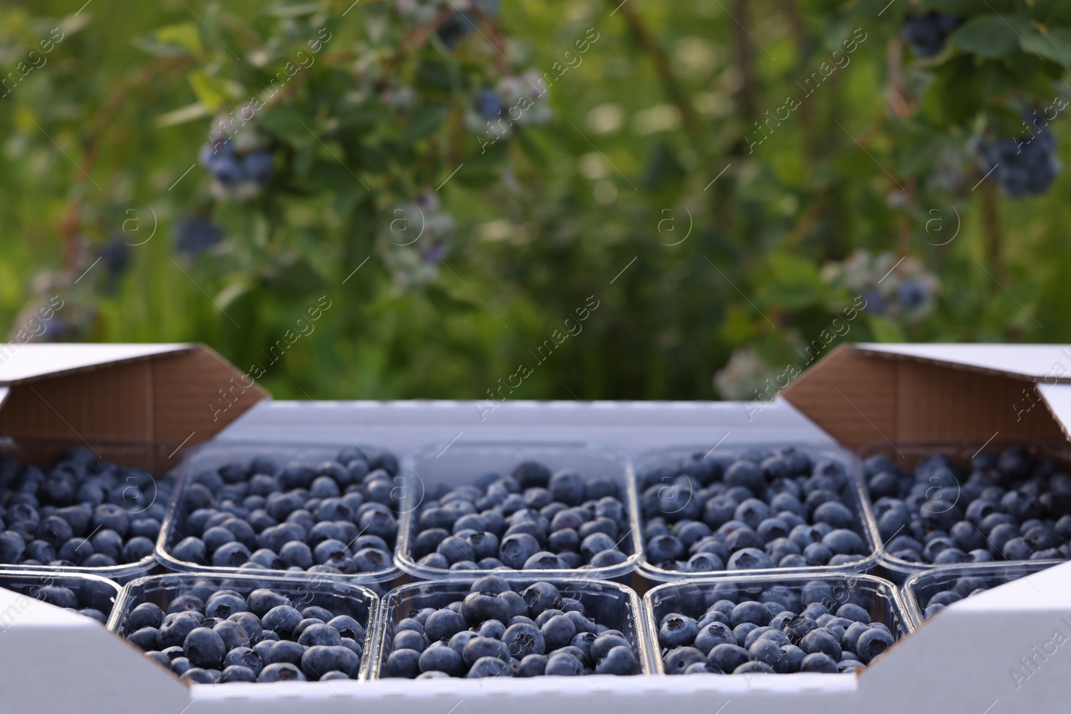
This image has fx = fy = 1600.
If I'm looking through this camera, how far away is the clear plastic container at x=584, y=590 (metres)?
~0.767 metres
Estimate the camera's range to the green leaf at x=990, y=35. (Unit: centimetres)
~89.2 centimetres
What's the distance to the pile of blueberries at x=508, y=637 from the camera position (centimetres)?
~72.7 centimetres
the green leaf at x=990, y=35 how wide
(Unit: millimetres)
~24 millimetres
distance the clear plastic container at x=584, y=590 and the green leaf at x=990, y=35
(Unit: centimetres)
~39.2 centimetres
